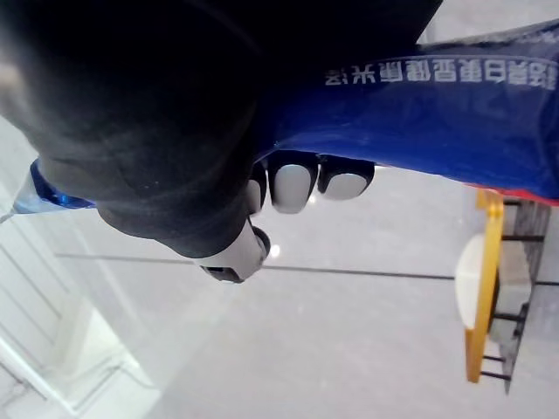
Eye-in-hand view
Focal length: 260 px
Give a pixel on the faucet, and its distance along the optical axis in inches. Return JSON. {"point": null, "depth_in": null}
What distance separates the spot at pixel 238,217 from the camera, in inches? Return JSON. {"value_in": 3.2}
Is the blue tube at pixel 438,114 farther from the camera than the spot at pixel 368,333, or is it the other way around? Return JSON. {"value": "spot at pixel 368,333"}
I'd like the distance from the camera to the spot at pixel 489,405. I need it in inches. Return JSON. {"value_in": 21.1}
